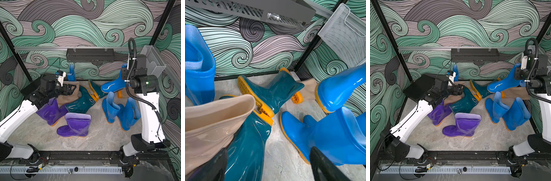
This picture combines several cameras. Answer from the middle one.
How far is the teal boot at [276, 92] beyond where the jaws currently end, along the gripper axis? about 39.6 cm
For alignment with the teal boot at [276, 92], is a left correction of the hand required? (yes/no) no
